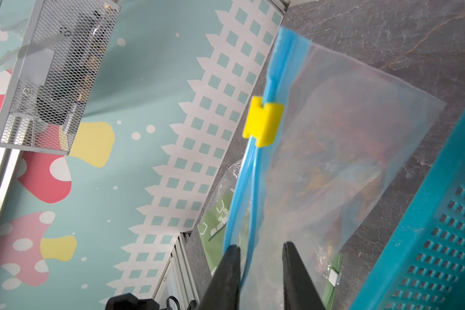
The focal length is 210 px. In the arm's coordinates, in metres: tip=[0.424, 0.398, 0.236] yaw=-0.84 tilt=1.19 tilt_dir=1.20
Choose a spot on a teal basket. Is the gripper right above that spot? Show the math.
Teal basket: at (445, 274)
Spot straight below the gripper: (261, 262)
Gap right in the image: about 0.031 m
Gap up in the image: about -0.005 m
Image right, in the arm's axes = (cos(yaw), sin(yaw)) = (cos(-0.84), sin(-0.84)) = (0.667, -0.745)
Image up, in the arm's axes = (-sin(yaw), cos(yaw)) = (0.745, 0.667)
Move = gap right * image right + gap up * image up = 0.031 * (0.667, -0.745) + (-0.005) * (0.745, 0.667) = (0.017, -0.026) m
New position = tip + move = (0.424, 0.398) + (0.017, -0.026) = (0.441, 0.372) m
Distance to move = sqrt(0.017^2 + (-0.026)^2) = 0.031 m
Lined up (within 0.02 m)? 0.031 >= 0.02, so no
